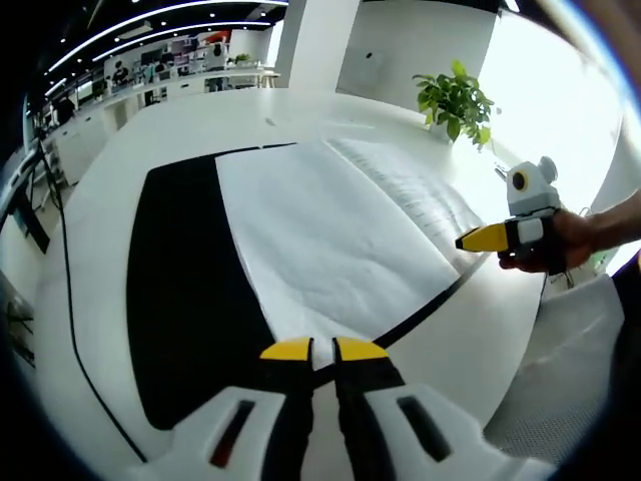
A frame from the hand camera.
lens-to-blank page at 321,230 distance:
198 millimeters
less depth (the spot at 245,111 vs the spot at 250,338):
the spot at 250,338
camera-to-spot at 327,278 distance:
165 millimeters
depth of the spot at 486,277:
209 millimeters
